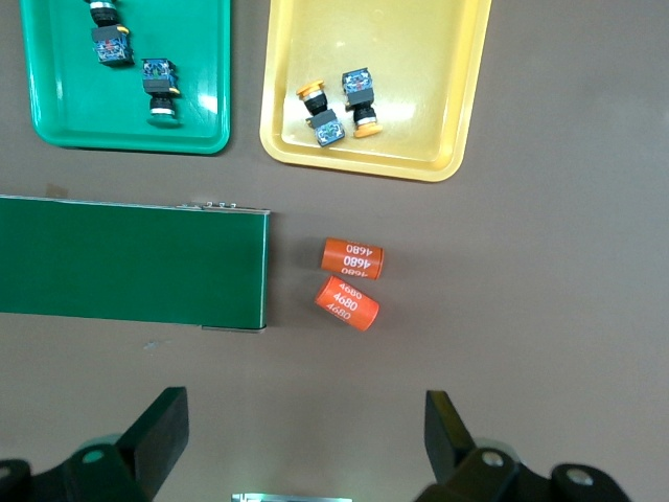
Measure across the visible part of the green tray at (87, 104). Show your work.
Actual size ~ 25.4 cm
Edges: (27, 76), (229, 76)
Size in the image = 229 - 27 = 202 px
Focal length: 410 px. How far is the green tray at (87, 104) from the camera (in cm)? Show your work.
Distance = focal length * actual size / size in the image = 410 * 25.4 / 202 = 51.6 cm
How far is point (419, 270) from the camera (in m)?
0.586
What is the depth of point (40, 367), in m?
0.613
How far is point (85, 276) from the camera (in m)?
0.510
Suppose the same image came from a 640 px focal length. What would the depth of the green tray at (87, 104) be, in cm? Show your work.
Distance = focal length * actual size / size in the image = 640 * 25.4 / 202 = 80.5 cm
